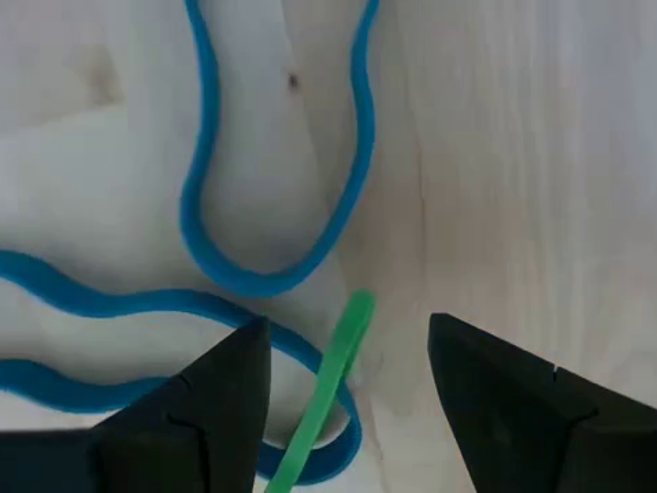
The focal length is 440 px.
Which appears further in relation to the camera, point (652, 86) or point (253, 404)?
point (652, 86)

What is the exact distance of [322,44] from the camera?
118 mm

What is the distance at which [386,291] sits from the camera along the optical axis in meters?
0.136

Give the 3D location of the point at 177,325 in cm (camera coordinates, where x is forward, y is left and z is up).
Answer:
(13.7, 4.8, -2.5)

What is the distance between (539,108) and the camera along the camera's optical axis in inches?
4.85

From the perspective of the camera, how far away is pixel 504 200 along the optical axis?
0.129m

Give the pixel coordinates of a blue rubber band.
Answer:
[277,278]

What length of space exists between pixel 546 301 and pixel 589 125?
0.171 feet

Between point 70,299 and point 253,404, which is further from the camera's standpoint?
point 70,299

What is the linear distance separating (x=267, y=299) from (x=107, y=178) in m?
0.059

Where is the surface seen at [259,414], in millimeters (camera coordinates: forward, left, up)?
(89, 14, -34)

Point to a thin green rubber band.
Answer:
[336, 363]

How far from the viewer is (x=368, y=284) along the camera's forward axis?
13.5 cm

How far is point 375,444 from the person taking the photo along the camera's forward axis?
0.490 ft

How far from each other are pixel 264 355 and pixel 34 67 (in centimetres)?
10.2

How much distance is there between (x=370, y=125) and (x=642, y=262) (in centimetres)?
9.1

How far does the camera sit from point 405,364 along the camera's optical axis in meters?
0.142

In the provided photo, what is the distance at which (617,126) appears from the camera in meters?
0.125
